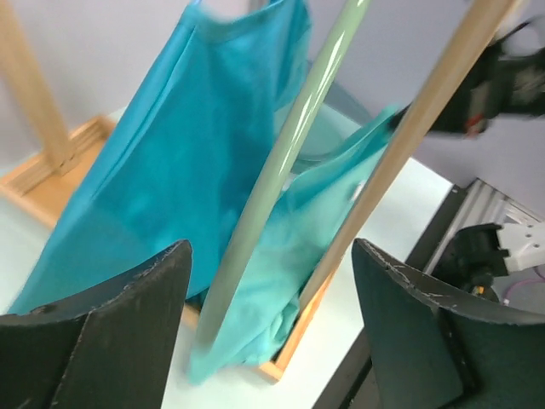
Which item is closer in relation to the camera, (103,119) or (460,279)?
(460,279)

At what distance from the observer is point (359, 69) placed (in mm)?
847

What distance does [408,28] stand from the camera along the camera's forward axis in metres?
0.72

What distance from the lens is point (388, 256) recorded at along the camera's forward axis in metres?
0.12

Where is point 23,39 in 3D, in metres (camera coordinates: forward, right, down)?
(0.466, -0.356, -0.237)

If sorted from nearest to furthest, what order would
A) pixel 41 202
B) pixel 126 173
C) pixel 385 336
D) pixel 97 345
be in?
pixel 97 345 → pixel 385 336 → pixel 126 173 → pixel 41 202

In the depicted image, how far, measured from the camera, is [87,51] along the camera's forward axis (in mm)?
632

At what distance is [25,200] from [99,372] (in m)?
0.61

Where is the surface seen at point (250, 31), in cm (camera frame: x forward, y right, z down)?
(26.7, -2.0, -14.2)

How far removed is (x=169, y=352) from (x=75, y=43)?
2.249 feet

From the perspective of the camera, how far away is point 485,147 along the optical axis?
2.502 ft

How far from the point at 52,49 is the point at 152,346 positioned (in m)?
0.68

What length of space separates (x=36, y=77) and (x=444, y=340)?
63.7cm

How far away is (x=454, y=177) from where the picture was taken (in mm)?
847

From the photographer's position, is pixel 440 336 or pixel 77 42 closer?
pixel 440 336

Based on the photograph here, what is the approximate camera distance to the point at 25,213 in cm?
58.6

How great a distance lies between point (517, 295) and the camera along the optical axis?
2.103 feet
